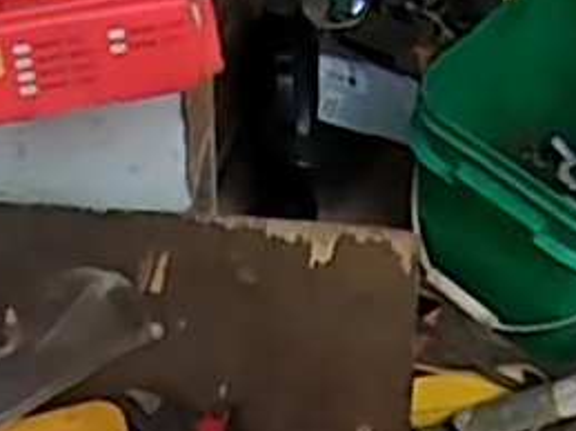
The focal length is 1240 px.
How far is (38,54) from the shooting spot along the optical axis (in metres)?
0.520

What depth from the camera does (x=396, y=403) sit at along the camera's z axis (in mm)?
590

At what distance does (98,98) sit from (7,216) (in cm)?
12.6

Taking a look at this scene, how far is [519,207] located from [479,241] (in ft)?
0.331

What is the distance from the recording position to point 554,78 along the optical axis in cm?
119.8

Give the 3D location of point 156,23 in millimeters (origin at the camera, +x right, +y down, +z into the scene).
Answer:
(-56, -82, 526)

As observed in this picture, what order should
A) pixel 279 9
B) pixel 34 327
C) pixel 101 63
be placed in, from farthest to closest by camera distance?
pixel 279 9, pixel 34 327, pixel 101 63

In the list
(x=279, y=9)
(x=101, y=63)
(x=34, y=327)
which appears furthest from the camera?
(x=279, y=9)

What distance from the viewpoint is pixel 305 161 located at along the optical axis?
4.153 feet

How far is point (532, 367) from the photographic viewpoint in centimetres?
127.0

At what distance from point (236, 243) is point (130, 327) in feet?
0.233

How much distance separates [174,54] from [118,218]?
13.4cm

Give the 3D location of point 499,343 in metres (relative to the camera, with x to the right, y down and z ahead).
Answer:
(0.215, 0.130, 1.270)

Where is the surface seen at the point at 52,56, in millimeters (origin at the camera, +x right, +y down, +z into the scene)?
(-100, -68, 523)

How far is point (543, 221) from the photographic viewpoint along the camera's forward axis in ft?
3.685

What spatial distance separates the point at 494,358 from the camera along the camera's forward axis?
1267 millimetres

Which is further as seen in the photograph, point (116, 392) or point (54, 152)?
point (54, 152)

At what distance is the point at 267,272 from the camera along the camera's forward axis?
628 millimetres

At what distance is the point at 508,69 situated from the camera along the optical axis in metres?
1.198

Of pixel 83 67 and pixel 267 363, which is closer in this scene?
pixel 83 67

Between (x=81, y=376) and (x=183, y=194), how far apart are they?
129 mm

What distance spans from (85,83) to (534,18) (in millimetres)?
704

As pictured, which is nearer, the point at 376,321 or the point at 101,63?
the point at 101,63
